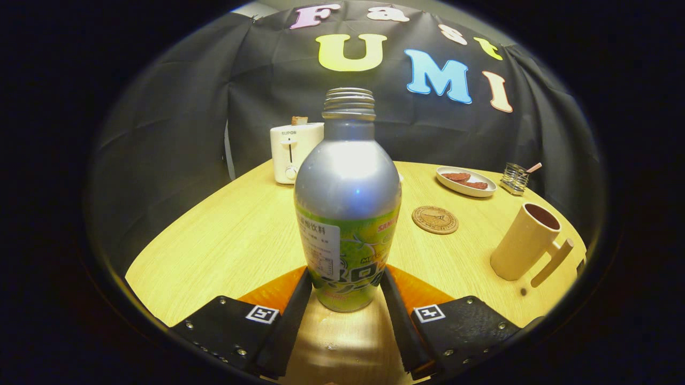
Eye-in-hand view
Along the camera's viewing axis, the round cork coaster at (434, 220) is 28.4 cm out.
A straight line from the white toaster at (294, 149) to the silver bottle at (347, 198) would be 32.3 cm long.
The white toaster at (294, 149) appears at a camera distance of 35.3 cm.
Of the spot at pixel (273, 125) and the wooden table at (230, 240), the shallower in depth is the wooden table at (230, 240).
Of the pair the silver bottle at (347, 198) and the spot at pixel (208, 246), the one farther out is the spot at pixel (208, 246).
